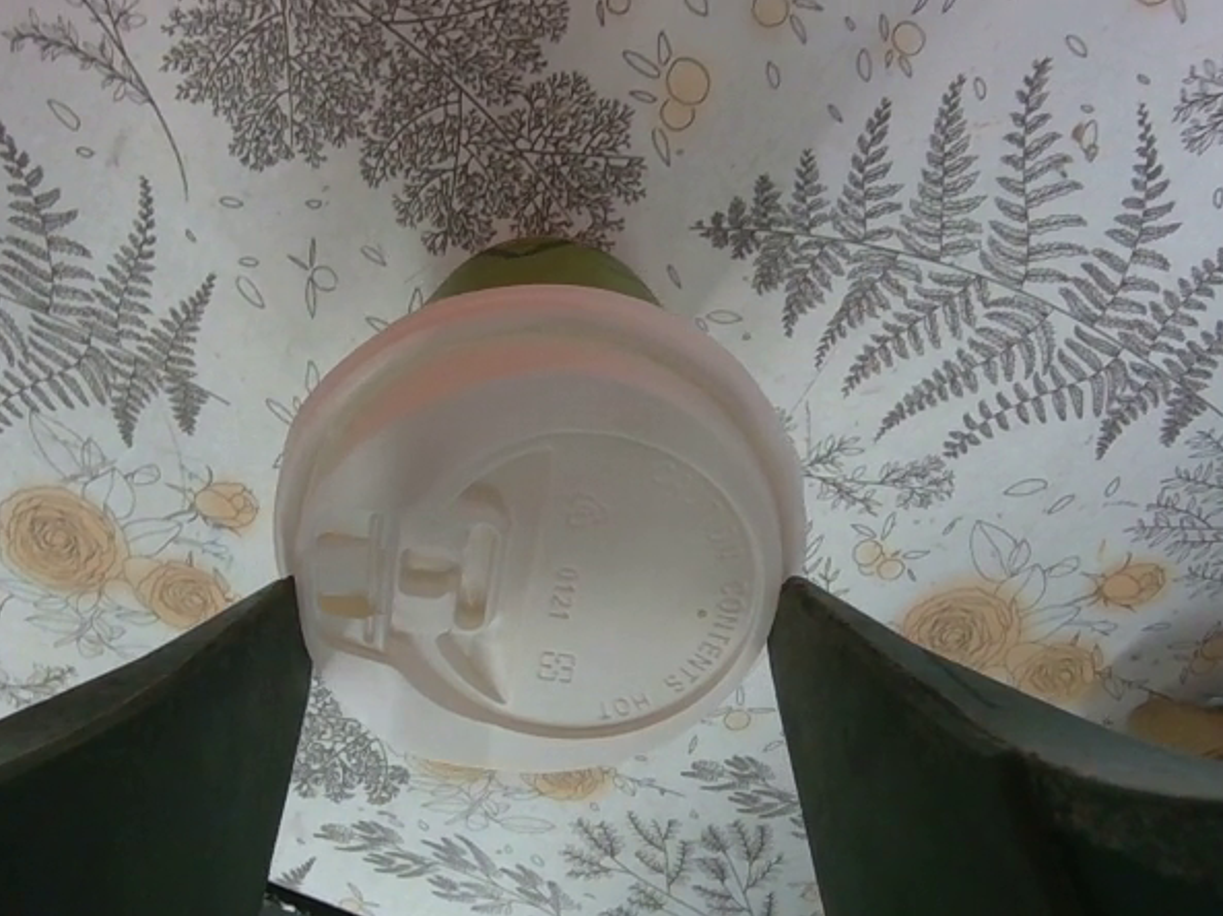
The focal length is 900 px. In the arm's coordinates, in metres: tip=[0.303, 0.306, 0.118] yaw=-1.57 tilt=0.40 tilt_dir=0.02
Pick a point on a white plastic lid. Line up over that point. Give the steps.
White plastic lid: at (539, 498)
Going straight down, the gripper lands at: (539, 598)
Error right in the picture ≈ 0.001 m
Error up in the picture ≈ 0.023 m
Picture right, in the arm's axes = (cos(yaw), sin(yaw)) = (cos(-1.57), sin(-1.57)) = (0.001, -1.000)
Picture up, in the arm's axes = (-sin(yaw), cos(yaw)) = (1.000, 0.001)
Move = error right * picture right + error up * picture up = 0.001 * (0.001, -1.000) + 0.023 * (1.000, 0.001) = (0.023, -0.001) m
New position = tip + move = (0.303, 0.306) + (0.023, -0.001) = (0.326, 0.305) m
Distance to move = sqrt(0.023^2 + (-0.001)^2) = 0.023 m
Lined up before the move (within 0.02 m)? 0.023 >= 0.02, so no
